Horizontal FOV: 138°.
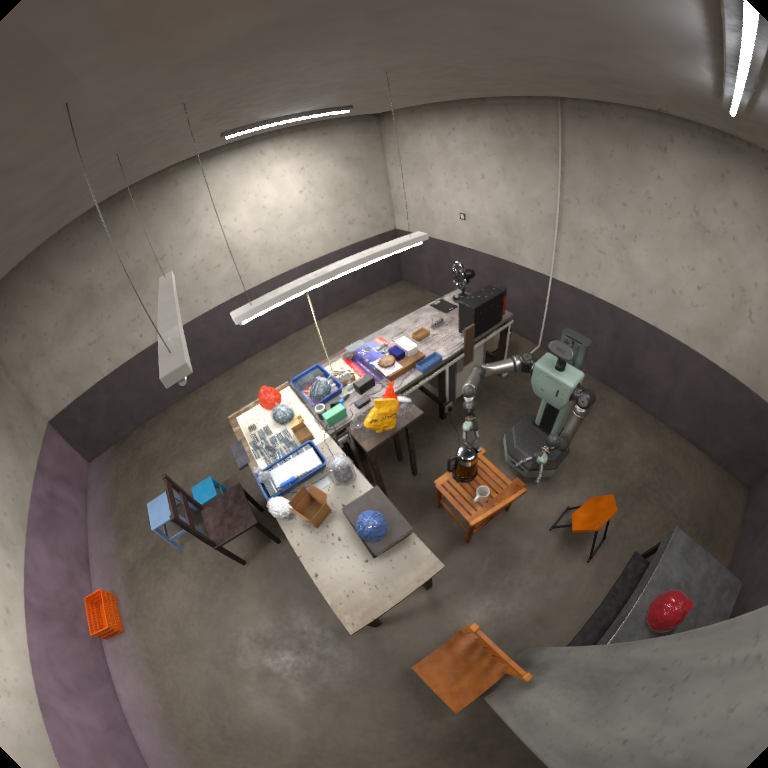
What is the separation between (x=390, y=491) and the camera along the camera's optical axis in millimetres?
2448

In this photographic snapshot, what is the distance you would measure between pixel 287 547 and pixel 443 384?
1820 millimetres

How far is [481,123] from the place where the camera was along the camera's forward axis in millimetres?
2322

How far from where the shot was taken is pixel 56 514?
1891 millimetres

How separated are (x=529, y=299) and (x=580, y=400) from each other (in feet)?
6.32

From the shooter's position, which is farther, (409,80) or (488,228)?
(488,228)

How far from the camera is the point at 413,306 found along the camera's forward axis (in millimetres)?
4384

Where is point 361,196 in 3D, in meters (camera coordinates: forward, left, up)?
(3.818, 0.306, 2.554)

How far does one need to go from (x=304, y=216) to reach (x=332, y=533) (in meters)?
3.58

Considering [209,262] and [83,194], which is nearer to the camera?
[83,194]

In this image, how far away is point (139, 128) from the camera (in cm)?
72.6

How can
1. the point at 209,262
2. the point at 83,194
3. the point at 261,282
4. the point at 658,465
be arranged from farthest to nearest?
the point at 261,282 > the point at 209,262 > the point at 658,465 > the point at 83,194

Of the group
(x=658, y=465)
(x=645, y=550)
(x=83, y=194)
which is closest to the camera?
(x=83, y=194)

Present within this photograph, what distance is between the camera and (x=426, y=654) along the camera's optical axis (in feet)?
4.94

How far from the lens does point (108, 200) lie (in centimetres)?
199.3

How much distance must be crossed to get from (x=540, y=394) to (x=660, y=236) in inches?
67.15

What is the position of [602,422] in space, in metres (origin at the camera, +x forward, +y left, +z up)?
(2.533, -2.087, -0.368)

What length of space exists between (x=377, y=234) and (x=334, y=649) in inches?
189.07

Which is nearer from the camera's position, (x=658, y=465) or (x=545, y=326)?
(x=658, y=465)

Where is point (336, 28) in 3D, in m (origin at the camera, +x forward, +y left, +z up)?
(0.478, 0.133, 0.993)

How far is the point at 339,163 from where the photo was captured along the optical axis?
336.8cm

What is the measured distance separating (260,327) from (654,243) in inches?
174.65

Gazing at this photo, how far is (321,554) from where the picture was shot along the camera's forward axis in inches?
56.40
